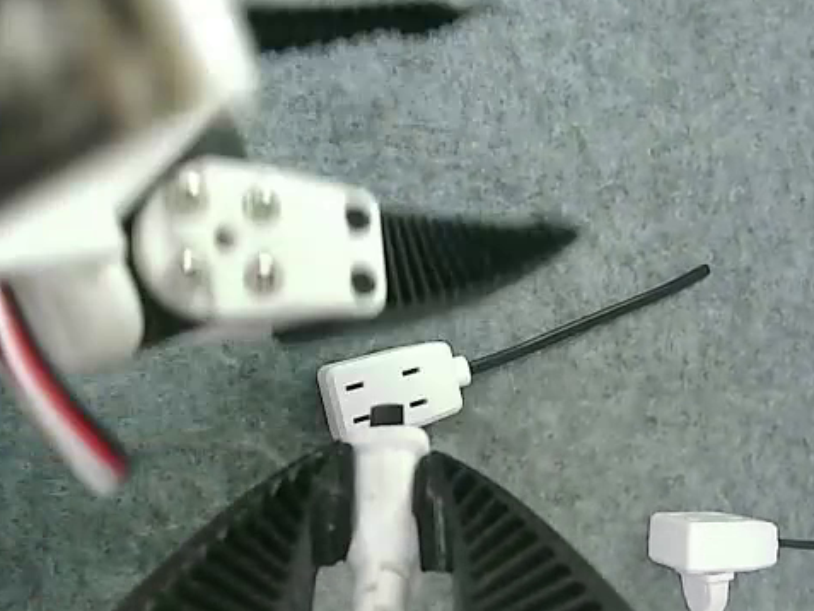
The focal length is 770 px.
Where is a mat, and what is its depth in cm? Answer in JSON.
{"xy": [767, 142], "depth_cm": 35.6}
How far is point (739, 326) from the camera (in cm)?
35.1
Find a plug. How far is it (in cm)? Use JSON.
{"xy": [377, 577], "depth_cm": 12.0}
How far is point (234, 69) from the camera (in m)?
0.091
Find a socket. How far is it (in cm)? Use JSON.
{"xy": [393, 388], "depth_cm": 27.9}
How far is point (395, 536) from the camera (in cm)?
12.3
